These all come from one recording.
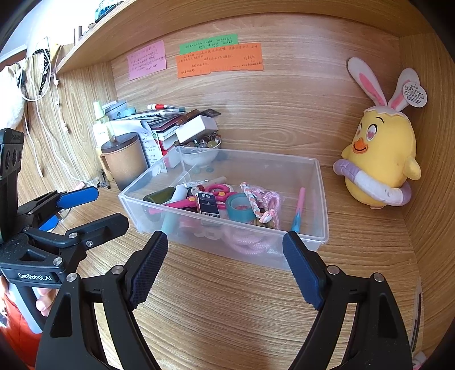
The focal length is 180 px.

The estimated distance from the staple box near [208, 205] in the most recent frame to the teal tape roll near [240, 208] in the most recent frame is 4.1 cm.
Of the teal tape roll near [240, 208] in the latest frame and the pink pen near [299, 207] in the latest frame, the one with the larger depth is the pink pen.
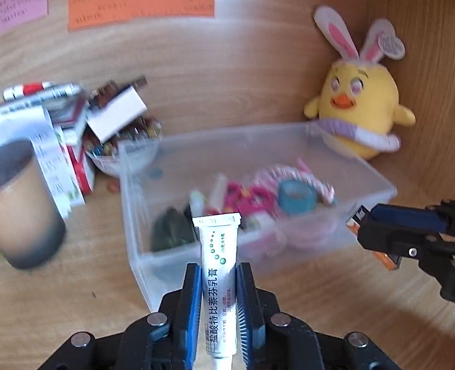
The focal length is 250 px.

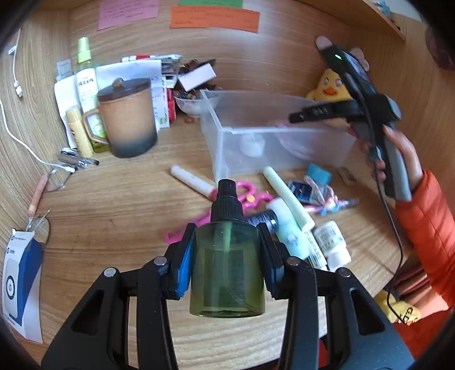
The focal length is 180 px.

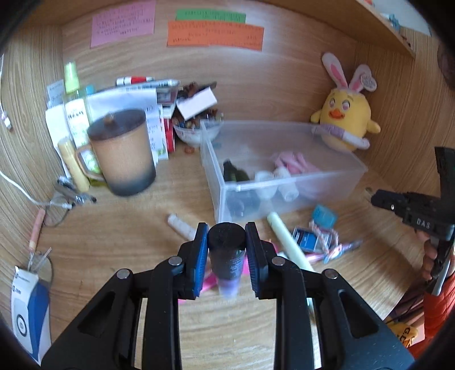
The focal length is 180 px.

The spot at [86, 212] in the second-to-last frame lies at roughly 17.2 cm from the camera.
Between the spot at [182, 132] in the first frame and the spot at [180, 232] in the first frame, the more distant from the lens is the spot at [182, 132] in the first frame.
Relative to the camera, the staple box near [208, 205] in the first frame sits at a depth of 22.1 cm.
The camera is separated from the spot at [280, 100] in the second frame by 44.4 cm.
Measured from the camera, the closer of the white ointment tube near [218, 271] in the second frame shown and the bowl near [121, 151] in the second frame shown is the white ointment tube.
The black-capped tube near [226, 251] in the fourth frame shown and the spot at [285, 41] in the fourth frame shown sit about 45.2 cm from each other.
